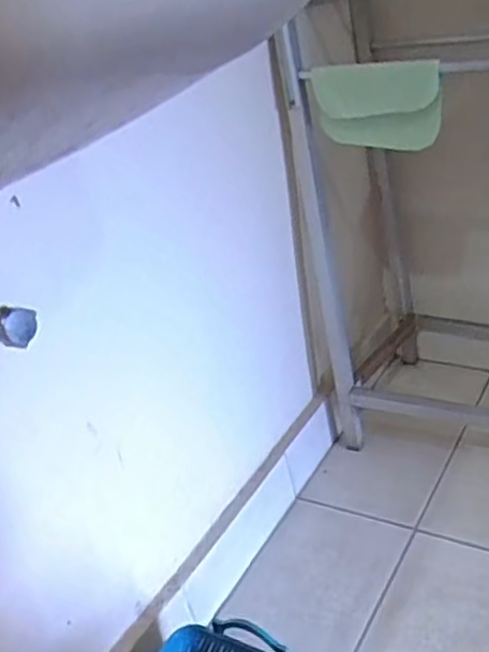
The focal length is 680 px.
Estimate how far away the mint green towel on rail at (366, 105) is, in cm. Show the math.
Opposite edges: (316, 103), (441, 103)
Actual size ≈ 17.7 cm
Size in the image = 441 - 316 = 125 px
Distance from the camera = focal length × actual size / size in the image = 680 × 17.7 / 125 = 96.3 cm
